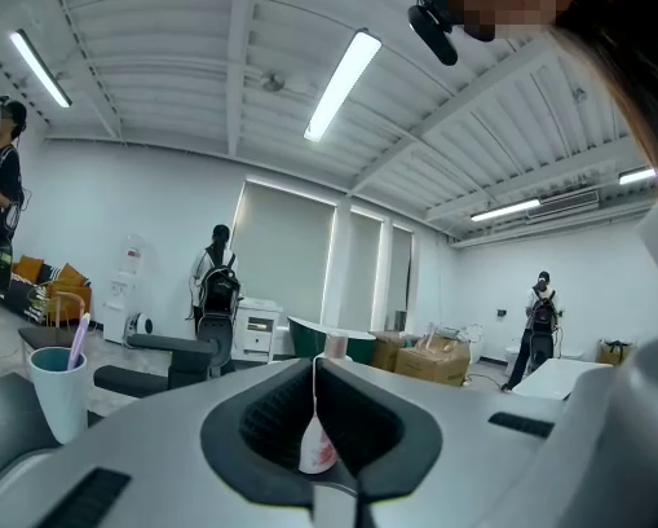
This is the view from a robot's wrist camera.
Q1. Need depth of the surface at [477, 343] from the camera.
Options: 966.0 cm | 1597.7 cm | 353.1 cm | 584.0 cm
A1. 353.1 cm

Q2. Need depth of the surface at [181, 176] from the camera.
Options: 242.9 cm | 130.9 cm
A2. 242.9 cm

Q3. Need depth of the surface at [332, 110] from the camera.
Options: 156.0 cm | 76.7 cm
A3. 156.0 cm

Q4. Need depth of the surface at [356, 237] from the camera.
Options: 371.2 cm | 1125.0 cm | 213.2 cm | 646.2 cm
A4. 371.2 cm

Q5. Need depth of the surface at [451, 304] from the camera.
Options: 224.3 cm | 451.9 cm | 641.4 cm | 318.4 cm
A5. 451.9 cm

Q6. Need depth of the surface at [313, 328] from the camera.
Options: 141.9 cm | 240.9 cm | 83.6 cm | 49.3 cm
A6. 240.9 cm

